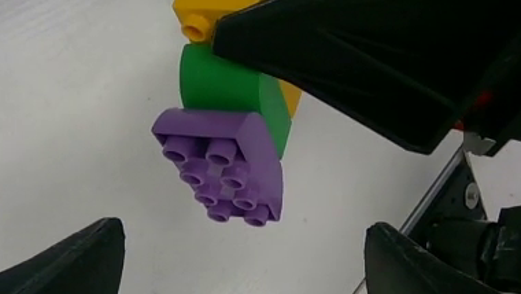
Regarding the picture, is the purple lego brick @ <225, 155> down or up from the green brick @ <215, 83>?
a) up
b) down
b
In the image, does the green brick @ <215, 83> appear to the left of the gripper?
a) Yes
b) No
a
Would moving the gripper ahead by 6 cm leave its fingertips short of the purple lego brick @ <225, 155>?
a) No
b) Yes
a
